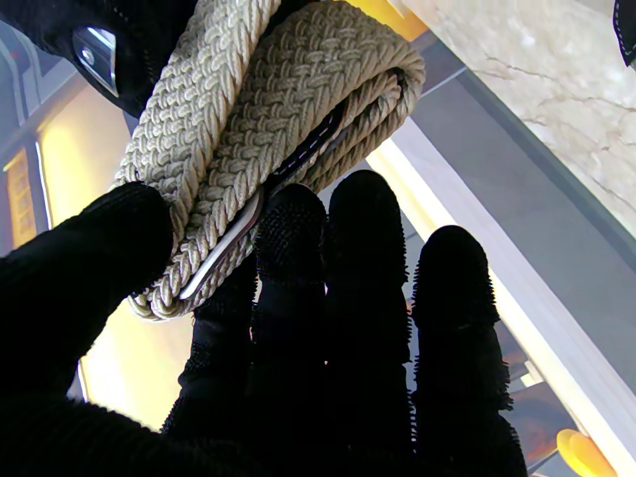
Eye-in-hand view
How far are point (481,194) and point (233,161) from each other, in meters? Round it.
0.37

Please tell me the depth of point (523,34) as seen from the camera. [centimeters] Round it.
31

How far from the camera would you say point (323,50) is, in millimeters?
95

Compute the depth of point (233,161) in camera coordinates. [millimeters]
98

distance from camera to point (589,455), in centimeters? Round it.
32

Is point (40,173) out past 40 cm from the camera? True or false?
true

